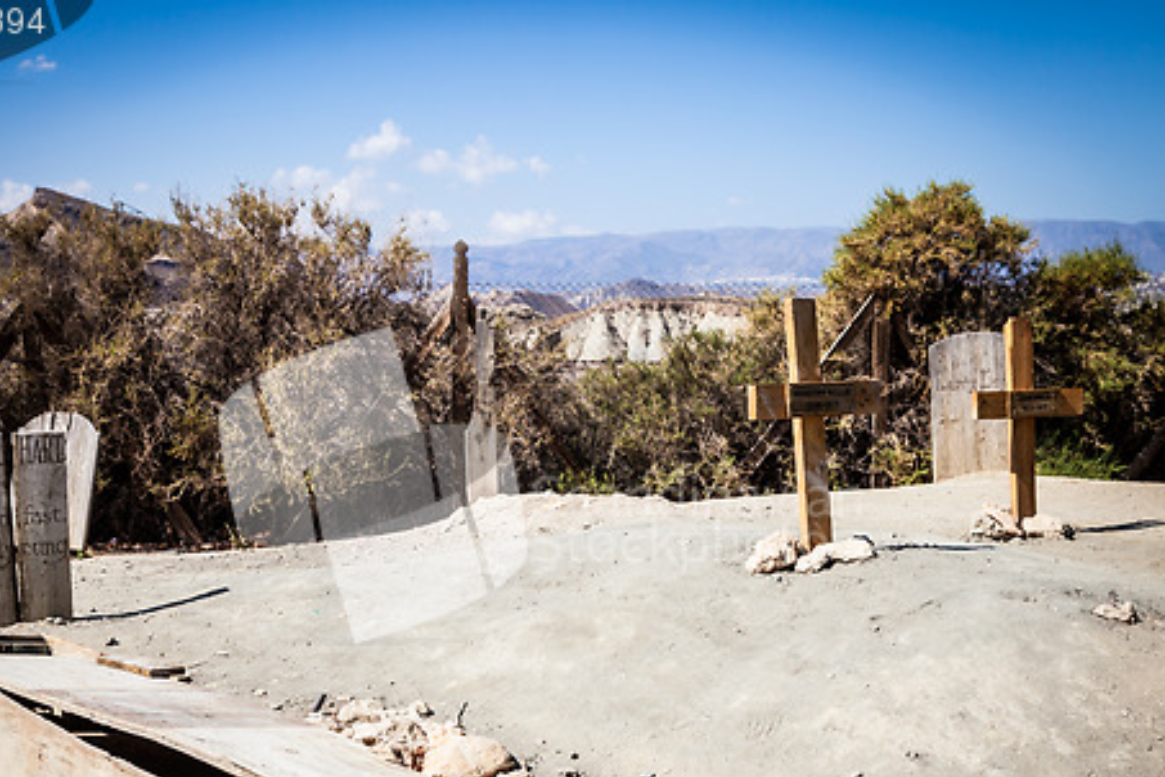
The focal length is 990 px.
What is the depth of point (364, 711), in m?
4.867
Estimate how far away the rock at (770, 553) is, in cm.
616.8
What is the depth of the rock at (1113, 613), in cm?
501.2
